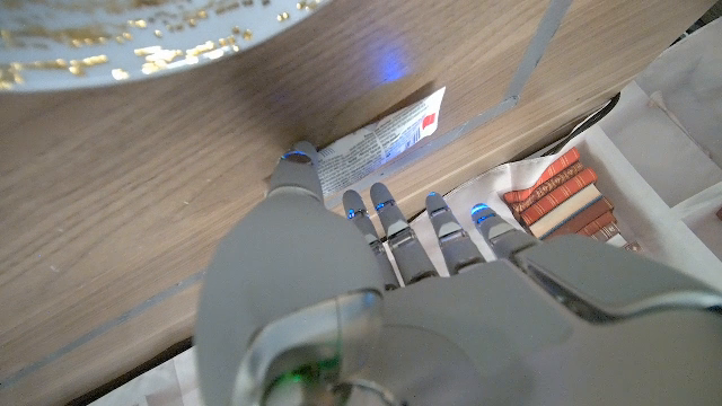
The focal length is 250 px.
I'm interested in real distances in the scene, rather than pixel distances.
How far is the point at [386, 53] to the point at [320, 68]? about 3.2 centimetres
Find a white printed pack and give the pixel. [382, 134]
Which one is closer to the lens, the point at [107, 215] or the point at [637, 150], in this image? the point at [107, 215]
